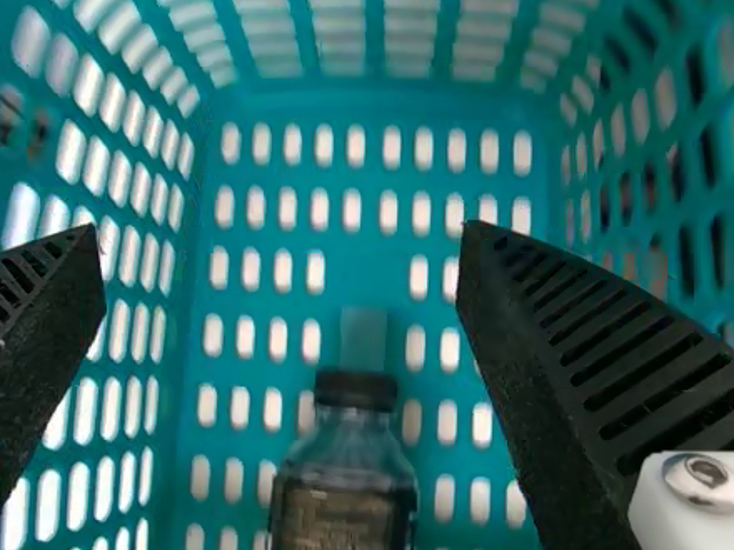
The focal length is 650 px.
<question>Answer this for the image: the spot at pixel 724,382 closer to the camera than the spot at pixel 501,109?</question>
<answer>Yes.</answer>
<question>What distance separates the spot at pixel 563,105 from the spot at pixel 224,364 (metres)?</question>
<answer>About 0.225 metres.</answer>
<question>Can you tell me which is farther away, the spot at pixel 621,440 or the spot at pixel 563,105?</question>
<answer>The spot at pixel 563,105.</answer>
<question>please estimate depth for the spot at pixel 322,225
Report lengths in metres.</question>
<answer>About 0.360 metres.</answer>
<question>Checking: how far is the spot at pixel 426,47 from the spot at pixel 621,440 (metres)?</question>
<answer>About 0.277 metres.</answer>
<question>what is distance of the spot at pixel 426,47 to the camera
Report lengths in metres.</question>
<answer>About 0.325 metres.</answer>
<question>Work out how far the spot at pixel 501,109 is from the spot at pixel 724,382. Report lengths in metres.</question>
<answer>About 0.295 metres.</answer>
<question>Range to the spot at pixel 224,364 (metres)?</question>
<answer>About 0.353 metres.</answer>
